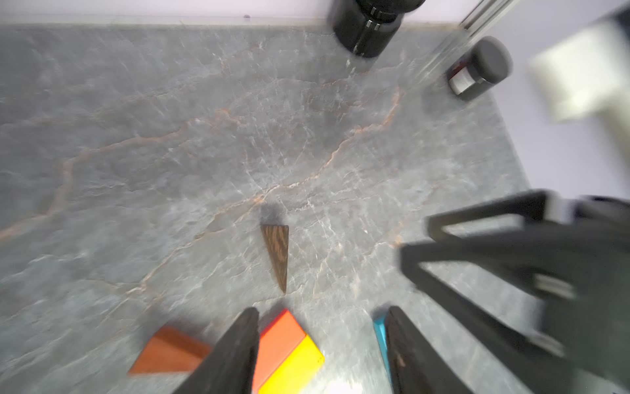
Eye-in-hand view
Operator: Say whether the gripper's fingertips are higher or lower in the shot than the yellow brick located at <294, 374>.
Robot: The gripper's fingertips are higher in the shot.
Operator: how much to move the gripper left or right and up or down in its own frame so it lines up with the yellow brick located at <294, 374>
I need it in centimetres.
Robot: It's 2cm to the left and 15cm down.
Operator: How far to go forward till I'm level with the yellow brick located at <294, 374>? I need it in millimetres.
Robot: Something like 52mm.
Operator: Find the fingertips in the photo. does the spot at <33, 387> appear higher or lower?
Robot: In the photo, the spot at <33, 387> appears lower than the fingertips.
